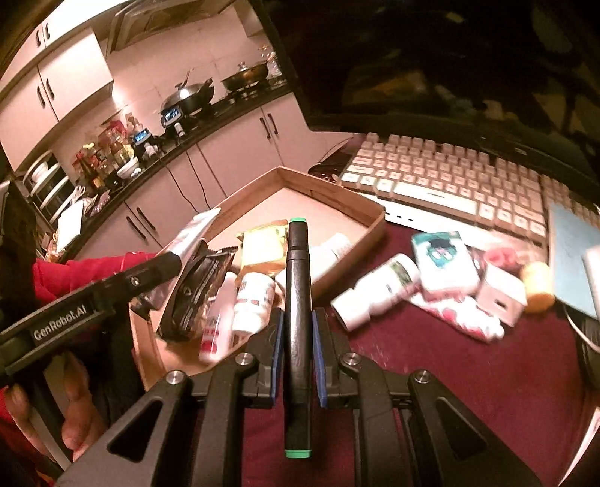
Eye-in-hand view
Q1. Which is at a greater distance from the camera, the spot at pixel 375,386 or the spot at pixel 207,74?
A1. the spot at pixel 207,74

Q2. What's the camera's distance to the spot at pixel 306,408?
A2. approx. 3.5 inches

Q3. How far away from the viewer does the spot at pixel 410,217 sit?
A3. approx. 9.7 inches

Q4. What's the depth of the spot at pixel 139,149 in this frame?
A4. approx. 28.8 inches

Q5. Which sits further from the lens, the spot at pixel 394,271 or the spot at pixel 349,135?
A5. the spot at pixel 349,135

